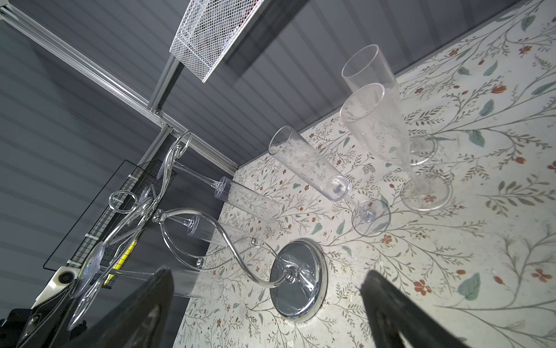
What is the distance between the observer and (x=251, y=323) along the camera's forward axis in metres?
0.456

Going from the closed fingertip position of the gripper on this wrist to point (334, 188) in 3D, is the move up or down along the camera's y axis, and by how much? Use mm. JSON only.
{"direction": "up", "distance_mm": 24}

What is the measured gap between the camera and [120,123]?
78.0 cm

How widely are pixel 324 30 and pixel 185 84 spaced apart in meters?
0.507

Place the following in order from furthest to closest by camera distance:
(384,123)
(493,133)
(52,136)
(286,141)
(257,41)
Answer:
1. (52,136)
2. (257,41)
3. (493,133)
4. (286,141)
5. (384,123)

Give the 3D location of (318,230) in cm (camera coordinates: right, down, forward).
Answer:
(11.5, 13.1, 44.7)

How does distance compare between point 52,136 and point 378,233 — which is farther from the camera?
point 52,136

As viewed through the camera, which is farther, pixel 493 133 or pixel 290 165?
pixel 493 133

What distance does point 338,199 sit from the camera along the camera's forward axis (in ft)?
1.014

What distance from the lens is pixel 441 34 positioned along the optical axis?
450 mm

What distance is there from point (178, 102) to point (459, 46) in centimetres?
86.8

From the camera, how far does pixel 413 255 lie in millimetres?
292

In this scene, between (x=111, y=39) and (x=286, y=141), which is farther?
(x=111, y=39)

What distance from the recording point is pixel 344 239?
387 millimetres

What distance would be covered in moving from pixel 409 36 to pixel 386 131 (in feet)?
1.326

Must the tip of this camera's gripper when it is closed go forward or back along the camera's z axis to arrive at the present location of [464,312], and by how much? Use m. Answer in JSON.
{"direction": "forward", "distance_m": 0.135}

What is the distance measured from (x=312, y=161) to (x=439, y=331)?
0.218m

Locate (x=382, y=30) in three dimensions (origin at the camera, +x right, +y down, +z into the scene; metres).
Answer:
(0.276, -0.313, 0.468)

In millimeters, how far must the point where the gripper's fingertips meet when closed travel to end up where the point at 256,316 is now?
452

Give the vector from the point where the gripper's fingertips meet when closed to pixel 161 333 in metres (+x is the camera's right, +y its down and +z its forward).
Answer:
(-0.043, 0.013, -0.013)

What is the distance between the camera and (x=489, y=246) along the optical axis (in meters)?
0.241

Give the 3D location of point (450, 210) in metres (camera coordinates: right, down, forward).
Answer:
(0.269, 0.057, 0.286)

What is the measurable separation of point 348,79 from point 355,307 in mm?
336

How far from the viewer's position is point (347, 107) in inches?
9.89

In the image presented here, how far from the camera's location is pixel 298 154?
26.0cm

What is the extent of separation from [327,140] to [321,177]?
327 mm

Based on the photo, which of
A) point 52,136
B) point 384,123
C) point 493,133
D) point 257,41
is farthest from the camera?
point 52,136
